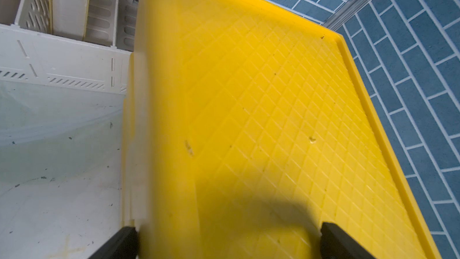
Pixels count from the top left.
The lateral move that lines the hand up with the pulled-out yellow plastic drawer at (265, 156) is 0.7 inches right.
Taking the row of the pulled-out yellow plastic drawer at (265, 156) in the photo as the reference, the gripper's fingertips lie below it.
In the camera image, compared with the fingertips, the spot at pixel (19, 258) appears lower.
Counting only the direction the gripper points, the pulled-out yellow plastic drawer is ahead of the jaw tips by 0.5 inches.
